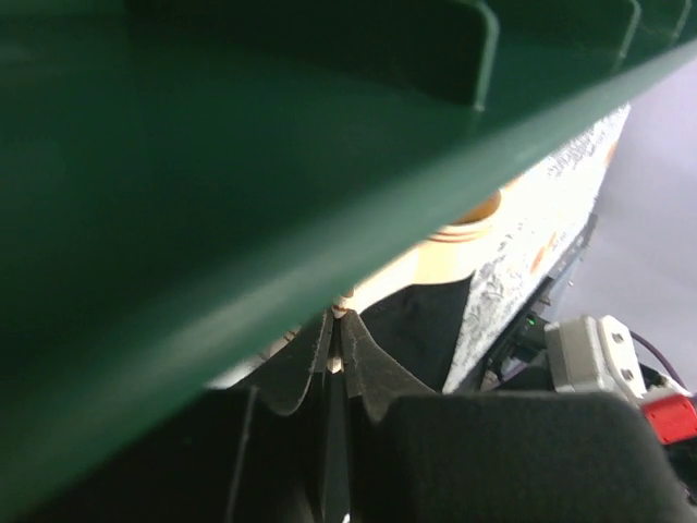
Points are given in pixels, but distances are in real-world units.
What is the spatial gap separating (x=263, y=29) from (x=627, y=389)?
0.23 metres

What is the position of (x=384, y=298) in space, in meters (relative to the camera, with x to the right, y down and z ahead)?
(0.022, 0.015, 0.205)

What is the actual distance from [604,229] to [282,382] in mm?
770

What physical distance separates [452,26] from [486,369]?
50.8cm

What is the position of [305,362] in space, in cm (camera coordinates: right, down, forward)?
(-0.8, 2.1, 9.4)

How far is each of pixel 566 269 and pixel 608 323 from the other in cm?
51.8

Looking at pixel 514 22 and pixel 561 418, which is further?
pixel 514 22

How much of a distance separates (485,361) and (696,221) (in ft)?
1.33

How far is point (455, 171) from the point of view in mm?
36

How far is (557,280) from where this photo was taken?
65.3cm

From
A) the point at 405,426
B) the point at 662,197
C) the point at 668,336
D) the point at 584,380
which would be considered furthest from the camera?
the point at 668,336

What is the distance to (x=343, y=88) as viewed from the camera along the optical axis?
4.7cm

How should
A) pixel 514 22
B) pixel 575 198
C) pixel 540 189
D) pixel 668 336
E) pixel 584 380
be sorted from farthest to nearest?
pixel 668 336 → pixel 575 198 → pixel 540 189 → pixel 584 380 → pixel 514 22

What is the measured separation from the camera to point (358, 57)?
48 millimetres

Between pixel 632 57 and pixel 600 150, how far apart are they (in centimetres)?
52.1

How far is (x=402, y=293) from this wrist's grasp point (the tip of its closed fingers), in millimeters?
74

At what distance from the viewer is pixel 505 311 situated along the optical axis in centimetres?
46.7

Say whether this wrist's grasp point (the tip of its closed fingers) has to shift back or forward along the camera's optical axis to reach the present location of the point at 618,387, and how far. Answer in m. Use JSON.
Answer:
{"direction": "forward", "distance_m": 0.058}

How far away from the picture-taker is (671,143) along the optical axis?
0.57 meters

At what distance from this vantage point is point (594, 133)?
1.481 ft

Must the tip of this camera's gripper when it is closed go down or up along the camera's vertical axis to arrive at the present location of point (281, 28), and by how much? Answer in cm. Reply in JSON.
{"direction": "up", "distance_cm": 4.8}

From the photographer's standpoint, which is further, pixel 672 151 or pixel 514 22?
pixel 672 151

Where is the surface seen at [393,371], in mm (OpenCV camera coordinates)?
(11, 22, 89)

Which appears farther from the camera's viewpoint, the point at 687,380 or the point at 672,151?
the point at 687,380

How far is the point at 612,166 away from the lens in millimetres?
636

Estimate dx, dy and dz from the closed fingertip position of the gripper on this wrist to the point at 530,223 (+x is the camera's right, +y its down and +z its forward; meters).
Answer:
(0.179, -0.057, 0.246)

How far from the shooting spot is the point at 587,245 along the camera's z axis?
739 millimetres
